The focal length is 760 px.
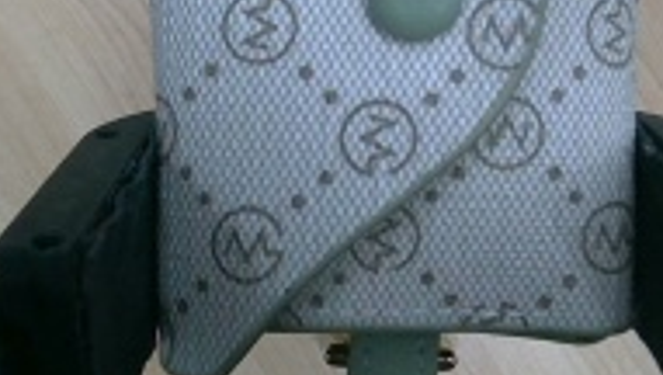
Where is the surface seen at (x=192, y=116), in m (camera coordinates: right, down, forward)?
(-0.016, -0.008, 0.085)

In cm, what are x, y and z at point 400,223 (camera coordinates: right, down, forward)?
(0.8, 0.4, 8.6)

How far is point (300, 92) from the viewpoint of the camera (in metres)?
0.082

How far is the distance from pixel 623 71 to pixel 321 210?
0.123 ft

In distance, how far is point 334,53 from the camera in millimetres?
82

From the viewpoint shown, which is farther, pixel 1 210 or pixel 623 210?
pixel 1 210

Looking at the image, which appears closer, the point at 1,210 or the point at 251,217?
the point at 251,217

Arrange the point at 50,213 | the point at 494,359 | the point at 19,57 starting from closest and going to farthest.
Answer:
the point at 50,213, the point at 19,57, the point at 494,359

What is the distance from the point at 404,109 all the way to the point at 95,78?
0.167 meters

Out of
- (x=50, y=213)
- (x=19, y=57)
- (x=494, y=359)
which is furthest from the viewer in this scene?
(x=494, y=359)

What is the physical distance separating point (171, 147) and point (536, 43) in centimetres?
4.2

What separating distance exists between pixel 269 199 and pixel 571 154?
3.4cm

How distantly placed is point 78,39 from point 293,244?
166 mm

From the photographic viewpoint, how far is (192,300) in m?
0.088

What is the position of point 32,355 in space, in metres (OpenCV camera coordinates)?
(-0.027, 0.015, 0.070)

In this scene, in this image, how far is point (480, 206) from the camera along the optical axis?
0.280 ft

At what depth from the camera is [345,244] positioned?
0.278 ft

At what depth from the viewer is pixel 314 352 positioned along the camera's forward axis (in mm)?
240

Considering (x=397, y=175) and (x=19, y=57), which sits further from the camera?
(x=19, y=57)

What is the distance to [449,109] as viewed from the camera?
82 mm

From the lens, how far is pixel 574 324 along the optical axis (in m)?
0.088

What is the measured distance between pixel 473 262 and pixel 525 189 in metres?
0.010

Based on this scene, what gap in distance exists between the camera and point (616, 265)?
0.290 feet
